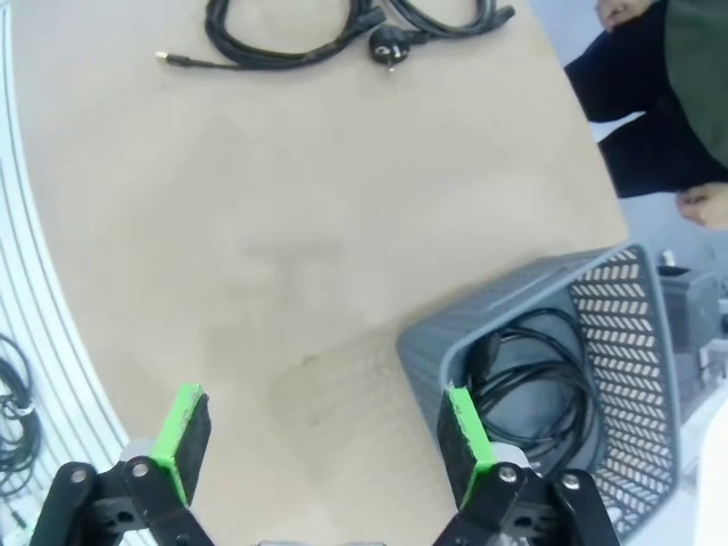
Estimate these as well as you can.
The point at [96, 229] is further than the point at [132, 510] by how much? Answer in cm. Tell me briefly.
=> Roughly 23.4 centimeters farther from the camera.
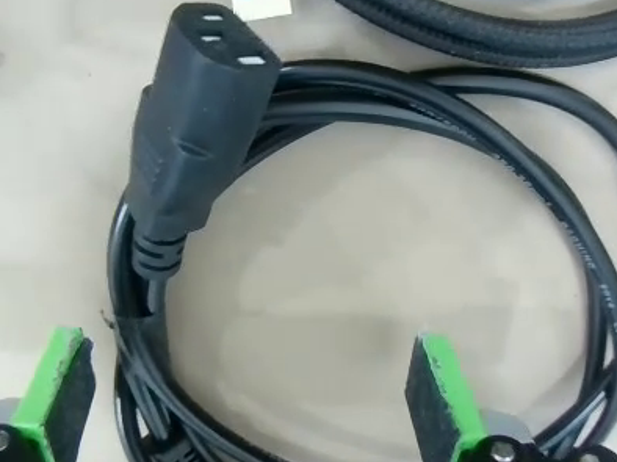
The point at [304, 365] is further than the point at [221, 30] by how much? Answer in cm. Tell me briefly.
=> Roughly 7.0 centimeters farther from the camera.
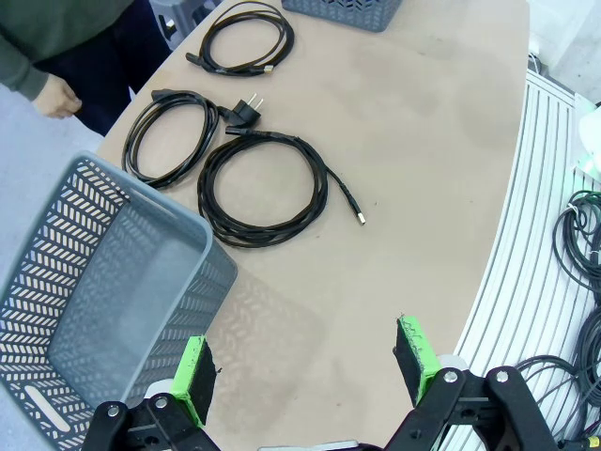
The point at [562, 59] is further than the point at [470, 165] by how much? Answer in cm. Tell me briefly.
=> Roughly 73.8 centimeters farther from the camera.
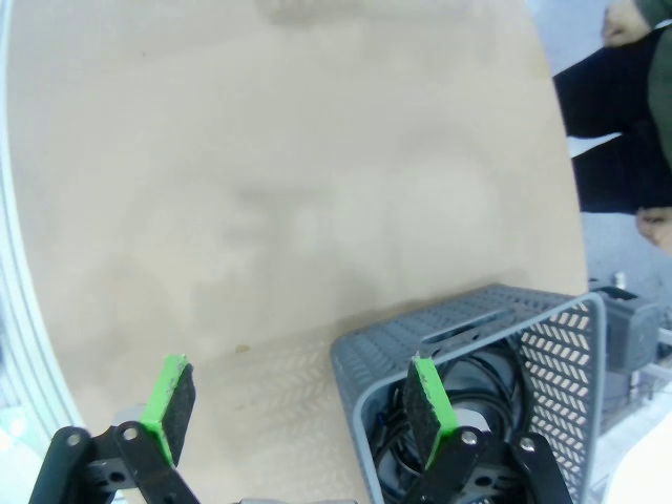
The point at [444, 41] is further than the point at [102, 116] by how much? Answer in cm. Tell me briefly.
=> Roughly 5.7 centimeters farther from the camera.
